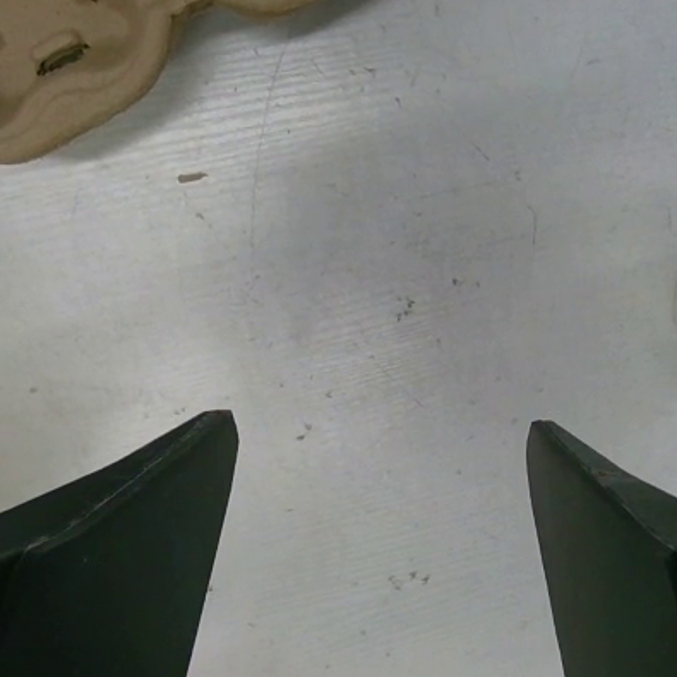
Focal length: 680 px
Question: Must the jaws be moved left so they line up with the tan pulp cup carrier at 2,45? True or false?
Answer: True.

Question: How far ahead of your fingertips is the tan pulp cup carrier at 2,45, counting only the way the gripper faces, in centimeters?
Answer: I'd say 16.8 centimeters.

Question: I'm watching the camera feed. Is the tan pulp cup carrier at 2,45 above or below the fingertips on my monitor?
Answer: The tan pulp cup carrier at 2,45 appears above the fingertips in the image.

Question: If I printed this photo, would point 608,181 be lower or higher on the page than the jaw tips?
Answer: In the photo, point 608,181 appears higher than the jaw tips.

